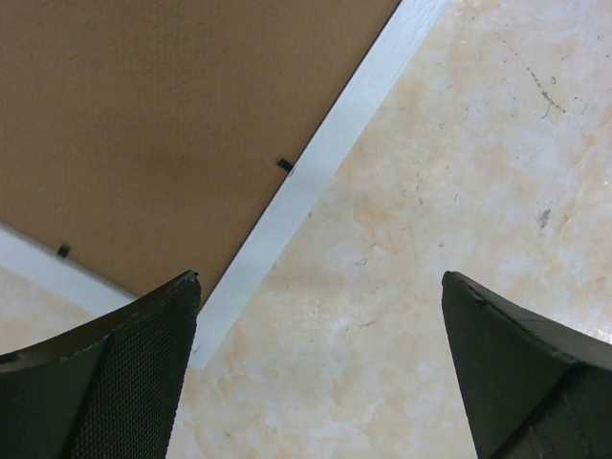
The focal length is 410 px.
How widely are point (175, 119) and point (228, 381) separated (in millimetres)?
154

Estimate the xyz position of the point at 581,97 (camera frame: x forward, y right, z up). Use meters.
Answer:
(0.211, 0.146, 0.070)

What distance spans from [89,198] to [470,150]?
20.3 centimetres

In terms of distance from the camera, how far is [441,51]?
0.668ft

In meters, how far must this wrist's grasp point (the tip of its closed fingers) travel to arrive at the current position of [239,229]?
0.09

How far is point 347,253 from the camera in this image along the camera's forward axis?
23.1 centimetres

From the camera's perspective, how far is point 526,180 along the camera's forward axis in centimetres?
22.2

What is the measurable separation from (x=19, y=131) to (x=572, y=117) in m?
0.28

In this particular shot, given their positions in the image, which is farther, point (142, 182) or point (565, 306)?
point (565, 306)

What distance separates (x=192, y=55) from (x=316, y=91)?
2.46 inches

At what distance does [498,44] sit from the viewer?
0.20 meters

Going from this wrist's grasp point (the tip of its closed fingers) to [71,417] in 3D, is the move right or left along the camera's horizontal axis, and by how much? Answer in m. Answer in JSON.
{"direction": "left", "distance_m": 0.047}

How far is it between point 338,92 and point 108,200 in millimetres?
132

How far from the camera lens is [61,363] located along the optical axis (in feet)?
0.24

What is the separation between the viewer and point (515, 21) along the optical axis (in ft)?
0.66

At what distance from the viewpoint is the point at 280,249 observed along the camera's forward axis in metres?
0.23

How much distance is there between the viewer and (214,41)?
200 mm

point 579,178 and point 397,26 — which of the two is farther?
point 579,178

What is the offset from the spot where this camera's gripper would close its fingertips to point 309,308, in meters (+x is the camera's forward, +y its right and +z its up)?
(0.091, -0.003, -0.026)

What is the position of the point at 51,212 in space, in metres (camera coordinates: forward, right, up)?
(0.221, -0.134, 0.009)

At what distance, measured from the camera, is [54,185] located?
0.712 ft

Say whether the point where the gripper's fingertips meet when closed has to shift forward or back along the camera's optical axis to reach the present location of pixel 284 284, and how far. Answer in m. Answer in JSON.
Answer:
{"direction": "forward", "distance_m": 0.086}

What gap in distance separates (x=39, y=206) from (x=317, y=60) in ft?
0.53

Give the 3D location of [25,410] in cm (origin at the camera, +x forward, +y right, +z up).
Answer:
(6.3, -4.2, -2.7)

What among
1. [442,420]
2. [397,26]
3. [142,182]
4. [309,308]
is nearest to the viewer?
[397,26]

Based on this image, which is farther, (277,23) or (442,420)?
(442,420)

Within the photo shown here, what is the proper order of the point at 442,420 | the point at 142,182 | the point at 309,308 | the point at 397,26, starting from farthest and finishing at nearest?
the point at 442,420 > the point at 309,308 > the point at 142,182 > the point at 397,26
